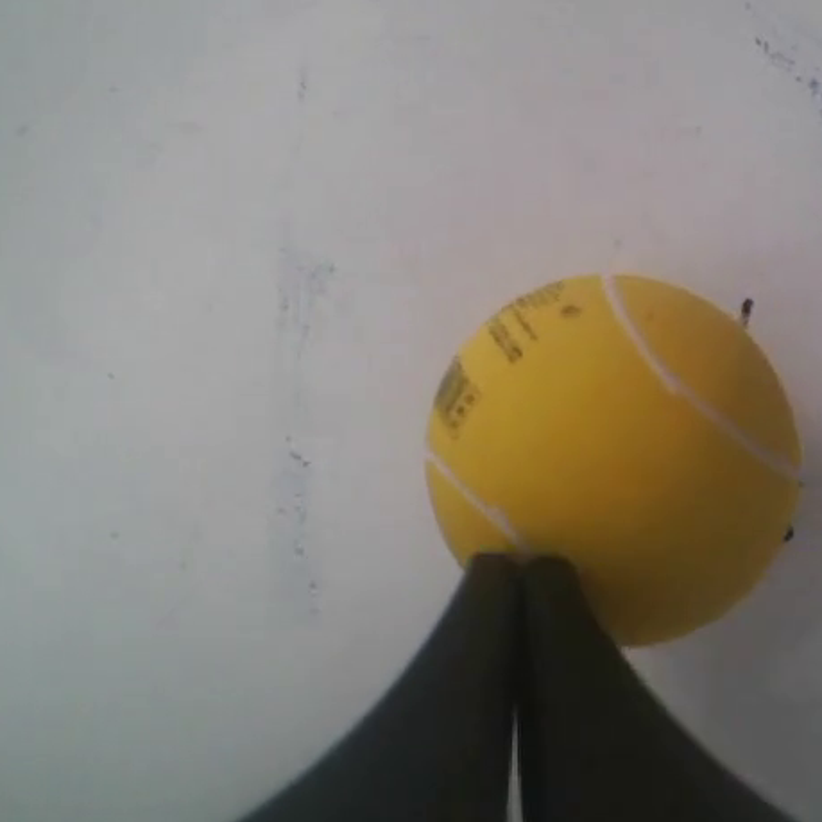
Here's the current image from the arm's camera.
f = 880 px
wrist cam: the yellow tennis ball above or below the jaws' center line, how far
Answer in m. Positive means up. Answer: 0.025
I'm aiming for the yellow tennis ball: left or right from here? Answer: right
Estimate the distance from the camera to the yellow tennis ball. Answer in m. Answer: 0.122
